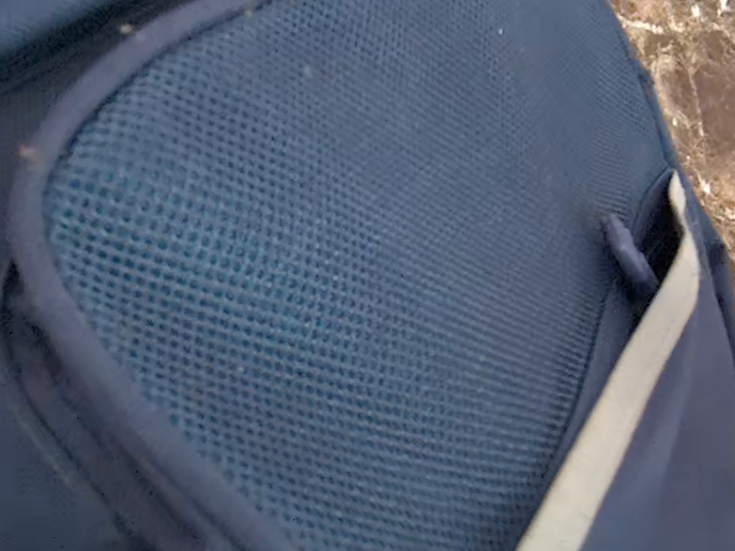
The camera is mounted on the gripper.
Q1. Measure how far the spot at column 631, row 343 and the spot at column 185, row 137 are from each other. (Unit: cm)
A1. Roughly 12.4 cm.

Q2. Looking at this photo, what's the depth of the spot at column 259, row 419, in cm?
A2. Roughly 9.9 cm.

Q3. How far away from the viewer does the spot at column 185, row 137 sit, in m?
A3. Roughly 0.111 m.

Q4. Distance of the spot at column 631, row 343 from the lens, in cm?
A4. Roughly 18.7 cm.

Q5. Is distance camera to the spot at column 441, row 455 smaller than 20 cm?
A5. Yes.

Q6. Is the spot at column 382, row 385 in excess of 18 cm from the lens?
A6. No.

